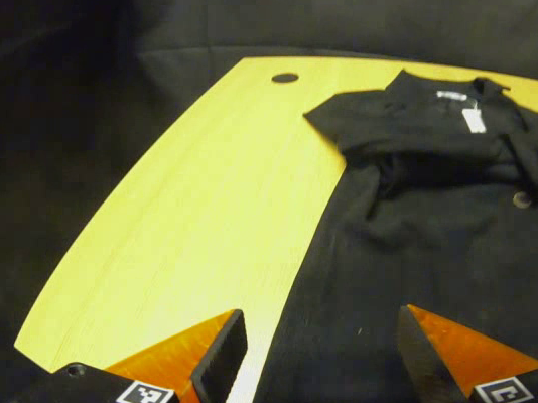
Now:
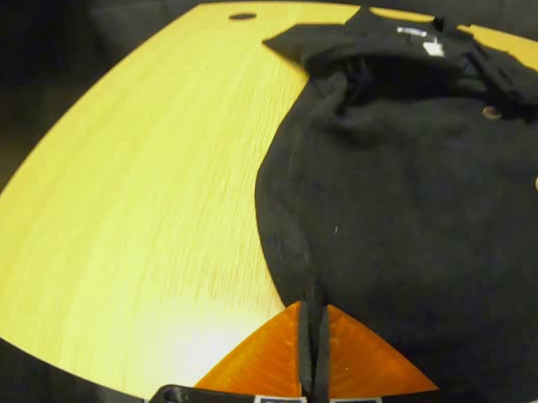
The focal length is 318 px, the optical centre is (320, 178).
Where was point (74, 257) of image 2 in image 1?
[133, 331]
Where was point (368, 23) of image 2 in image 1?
[407, 91]
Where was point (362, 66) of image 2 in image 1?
[394, 163]
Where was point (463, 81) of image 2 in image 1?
[496, 167]
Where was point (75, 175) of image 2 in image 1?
[130, 254]
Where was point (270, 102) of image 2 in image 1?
[310, 190]
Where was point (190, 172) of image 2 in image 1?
[235, 265]
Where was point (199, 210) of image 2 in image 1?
[243, 302]
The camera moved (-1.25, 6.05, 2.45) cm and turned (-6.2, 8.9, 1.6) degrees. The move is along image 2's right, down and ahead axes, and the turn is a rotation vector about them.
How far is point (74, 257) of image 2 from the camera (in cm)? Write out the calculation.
Match in image 1: (133, 331)
Lens distortion: too large to triangulate
Depth ≈ 15.0 cm
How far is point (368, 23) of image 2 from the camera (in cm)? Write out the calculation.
Match in image 1: (407, 91)
Lens distortion: too large to triangulate
Depth ≈ 44.7 cm
